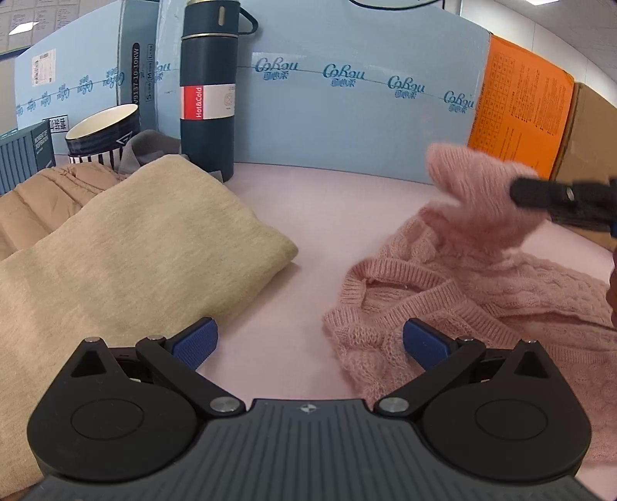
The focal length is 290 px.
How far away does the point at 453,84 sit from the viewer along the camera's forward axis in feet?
1.057

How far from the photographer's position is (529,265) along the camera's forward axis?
24.0 cm

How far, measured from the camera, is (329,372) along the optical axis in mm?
150

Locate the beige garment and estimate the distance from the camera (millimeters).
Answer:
(135, 251), 166 millimeters

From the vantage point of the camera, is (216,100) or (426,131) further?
(426,131)

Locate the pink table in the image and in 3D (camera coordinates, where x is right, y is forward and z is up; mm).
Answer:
(328, 200), at (22, 324, 61)

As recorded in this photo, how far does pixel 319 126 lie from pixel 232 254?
25.7 cm

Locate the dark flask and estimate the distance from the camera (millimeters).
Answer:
(208, 96), 262 millimeters

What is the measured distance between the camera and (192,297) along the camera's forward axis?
0.155m

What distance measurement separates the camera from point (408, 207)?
339 mm

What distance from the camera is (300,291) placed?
7.89 inches

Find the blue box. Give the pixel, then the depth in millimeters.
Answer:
(347, 127), 367 millimeters

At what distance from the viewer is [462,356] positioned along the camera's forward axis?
0.264 feet

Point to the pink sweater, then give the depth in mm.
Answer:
[481, 292], 202 mm

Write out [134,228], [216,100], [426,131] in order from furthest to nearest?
[426,131], [216,100], [134,228]

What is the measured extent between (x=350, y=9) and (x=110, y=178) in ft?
1.106

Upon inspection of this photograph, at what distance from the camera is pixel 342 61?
30.9cm

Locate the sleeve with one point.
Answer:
(474, 185)

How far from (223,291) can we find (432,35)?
0.399 meters

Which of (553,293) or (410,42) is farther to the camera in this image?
(410,42)

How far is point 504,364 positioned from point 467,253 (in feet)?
0.626

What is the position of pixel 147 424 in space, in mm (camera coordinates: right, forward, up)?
(-35, 48, -37)

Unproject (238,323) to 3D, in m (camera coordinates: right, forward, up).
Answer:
(-0.042, 0.170, -0.042)
